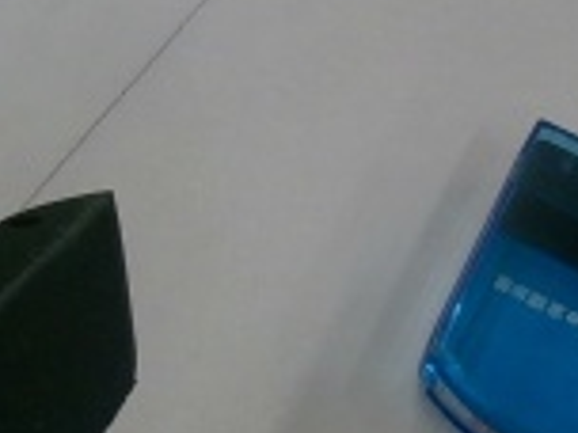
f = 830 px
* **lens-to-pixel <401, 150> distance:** 7.1 inches
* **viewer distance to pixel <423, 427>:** 5.9 inches
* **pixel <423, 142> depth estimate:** 7.2 inches
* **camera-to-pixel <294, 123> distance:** 7.3 inches
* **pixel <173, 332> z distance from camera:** 6.3 inches
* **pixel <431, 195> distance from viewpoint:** 6.9 inches
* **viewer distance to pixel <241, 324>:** 6.3 inches
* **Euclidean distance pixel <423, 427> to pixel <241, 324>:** 1.6 inches
